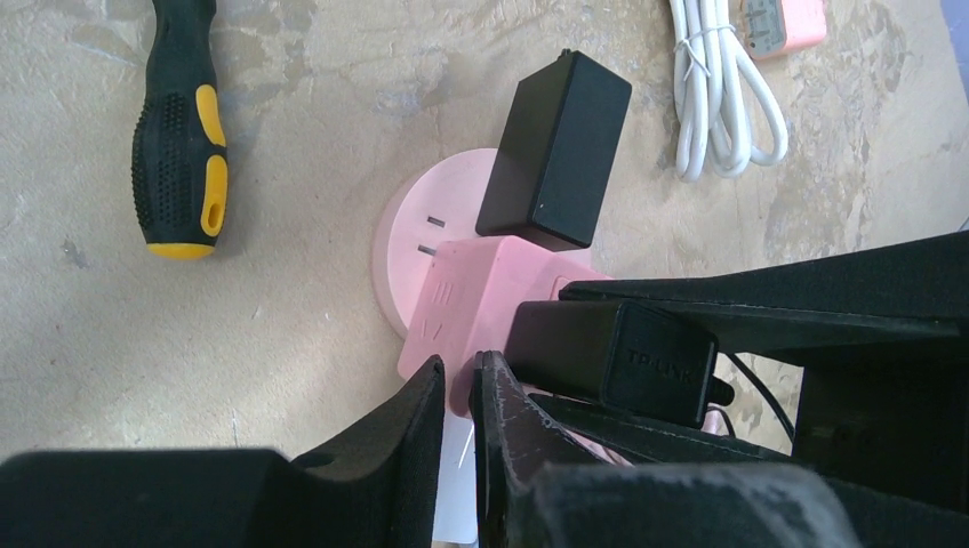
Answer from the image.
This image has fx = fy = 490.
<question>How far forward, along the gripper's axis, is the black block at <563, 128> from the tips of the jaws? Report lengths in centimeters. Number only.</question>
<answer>7.8</answer>
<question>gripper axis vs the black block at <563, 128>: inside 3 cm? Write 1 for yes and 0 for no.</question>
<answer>0</answer>
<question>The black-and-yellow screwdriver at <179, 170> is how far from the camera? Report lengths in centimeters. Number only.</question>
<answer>16.2</answer>
